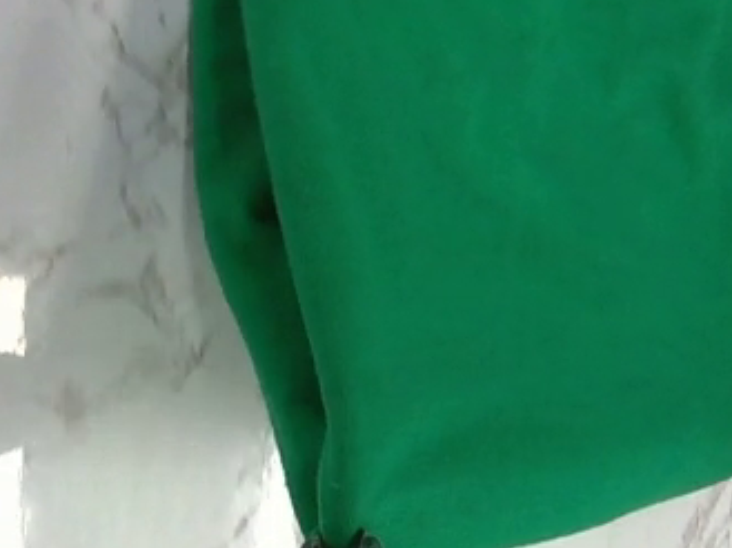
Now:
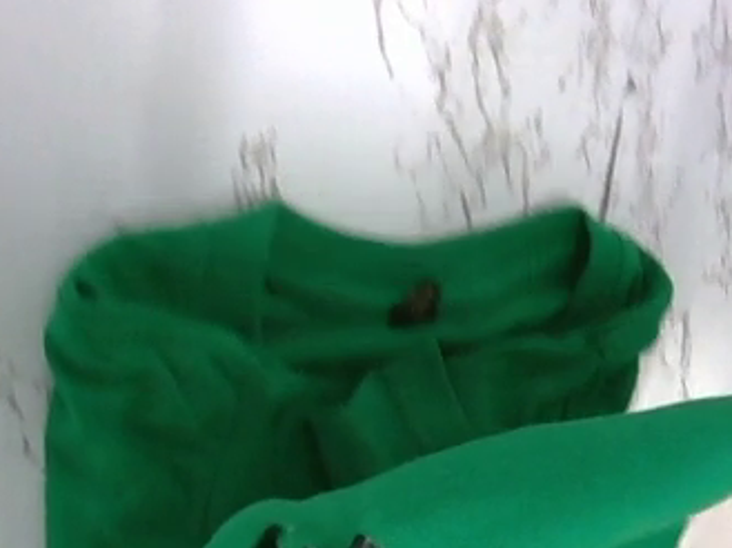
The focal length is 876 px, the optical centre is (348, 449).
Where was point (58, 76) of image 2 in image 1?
out of view
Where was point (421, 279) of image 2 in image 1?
out of view
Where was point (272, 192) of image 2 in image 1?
out of view
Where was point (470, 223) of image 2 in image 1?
out of view
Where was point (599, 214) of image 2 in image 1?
out of view
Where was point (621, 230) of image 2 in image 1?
out of view
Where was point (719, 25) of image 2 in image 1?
out of view
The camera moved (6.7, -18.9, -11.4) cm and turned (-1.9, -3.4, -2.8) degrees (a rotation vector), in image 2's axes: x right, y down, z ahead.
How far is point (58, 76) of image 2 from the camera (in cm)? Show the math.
Same point in image 1: out of view, so can't triangulate
Depth by eye ≈ 21.6 cm
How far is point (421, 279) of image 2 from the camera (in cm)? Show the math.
Same point in image 1: out of view, so can't triangulate
Depth by eye ≈ 29.2 cm
